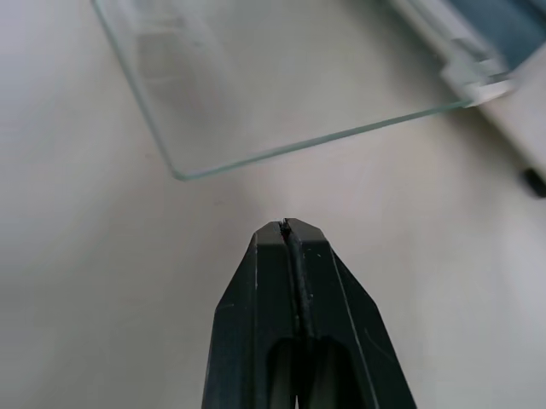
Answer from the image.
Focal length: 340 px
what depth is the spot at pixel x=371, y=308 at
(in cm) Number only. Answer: 6.3
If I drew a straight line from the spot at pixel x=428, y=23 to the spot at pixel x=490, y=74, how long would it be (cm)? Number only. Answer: 3.6
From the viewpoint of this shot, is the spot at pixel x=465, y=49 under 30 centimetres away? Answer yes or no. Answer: yes
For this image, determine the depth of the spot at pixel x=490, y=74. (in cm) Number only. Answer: 14.3
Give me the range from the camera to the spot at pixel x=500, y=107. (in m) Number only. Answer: 0.148
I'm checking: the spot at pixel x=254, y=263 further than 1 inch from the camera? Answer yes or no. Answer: yes
